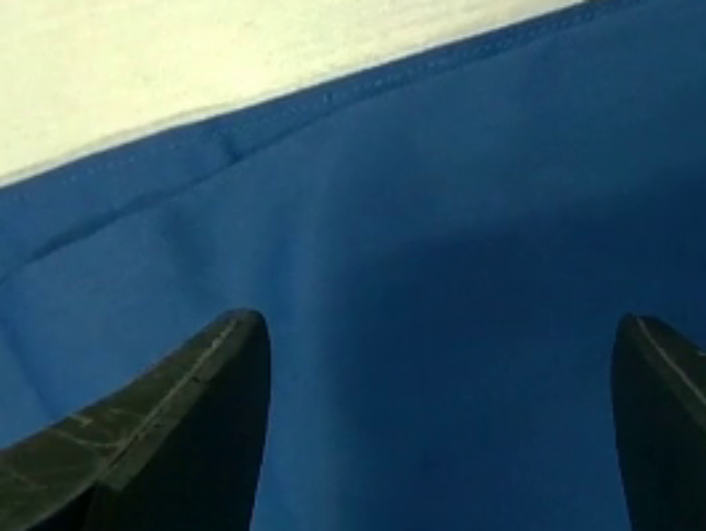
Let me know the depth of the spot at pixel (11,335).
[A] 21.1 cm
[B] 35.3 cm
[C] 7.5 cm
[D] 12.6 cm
A

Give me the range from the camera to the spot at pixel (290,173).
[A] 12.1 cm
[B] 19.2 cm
B

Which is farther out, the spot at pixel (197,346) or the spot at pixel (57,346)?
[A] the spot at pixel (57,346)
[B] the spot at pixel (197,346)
A

